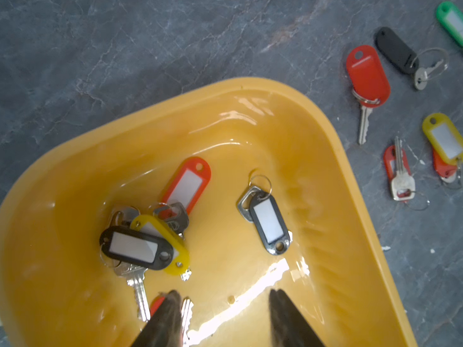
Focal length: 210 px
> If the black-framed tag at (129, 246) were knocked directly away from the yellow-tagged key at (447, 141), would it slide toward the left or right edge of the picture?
Left
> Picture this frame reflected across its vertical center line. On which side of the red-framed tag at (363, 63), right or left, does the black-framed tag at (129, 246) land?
Right
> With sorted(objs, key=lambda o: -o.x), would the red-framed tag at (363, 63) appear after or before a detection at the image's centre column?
Before
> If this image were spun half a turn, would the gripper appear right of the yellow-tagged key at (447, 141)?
Yes
